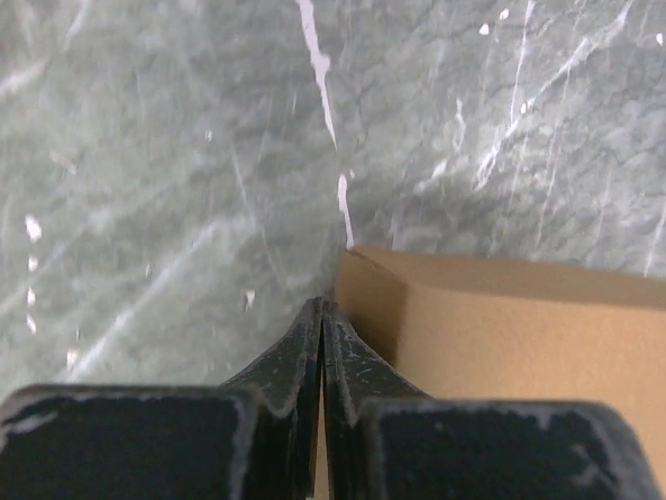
Question: How much distance lies between the spot at 210,81 and the spot at 527,101, point to point, in centimetres?
Answer: 12.6 cm

Question: Please report the distance between the lens and the spot at 330,109. In centimetres, please.
Answer: 15.6 cm

Question: Looking at this photo, what's the depth of the spot at 527,101, in centimetres?
Answer: 18.1 cm

Question: I'd like the distance from the camera to the spot at 210,81. In centimetres, please.
Answer: 14.1 cm

